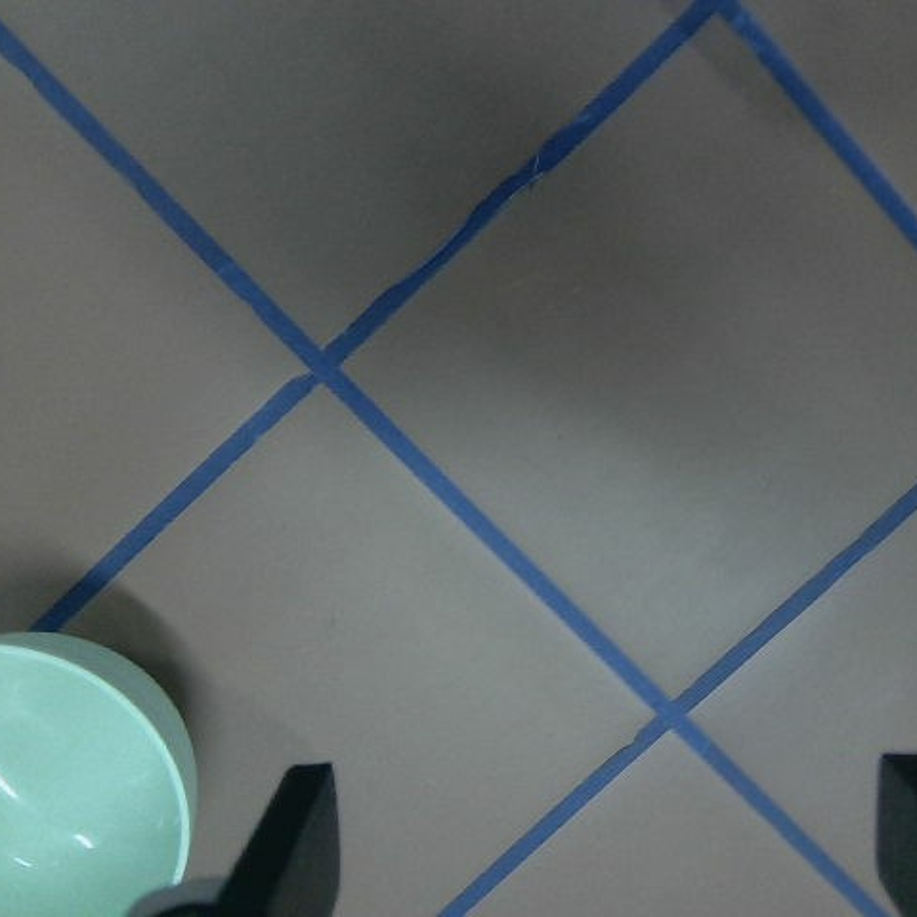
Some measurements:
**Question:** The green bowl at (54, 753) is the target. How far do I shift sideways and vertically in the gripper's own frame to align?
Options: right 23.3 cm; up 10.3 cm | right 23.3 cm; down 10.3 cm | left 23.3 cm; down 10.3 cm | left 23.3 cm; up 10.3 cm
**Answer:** left 23.3 cm; down 10.3 cm

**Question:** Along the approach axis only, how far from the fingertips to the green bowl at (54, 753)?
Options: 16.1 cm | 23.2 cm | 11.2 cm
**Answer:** 23.2 cm

